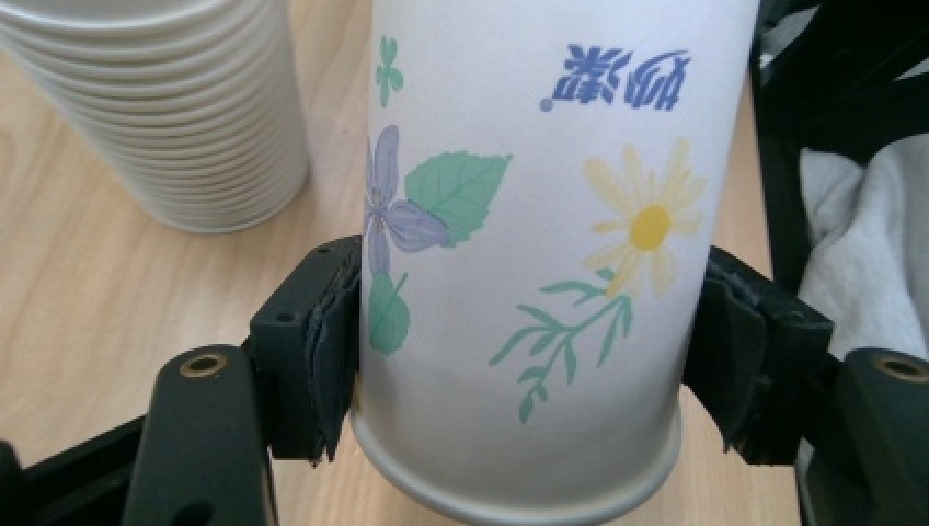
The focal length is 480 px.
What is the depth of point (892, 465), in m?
0.052
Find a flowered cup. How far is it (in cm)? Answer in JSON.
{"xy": [553, 104], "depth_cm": 5.8}
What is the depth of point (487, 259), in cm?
6.6
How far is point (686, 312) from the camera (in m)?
0.077
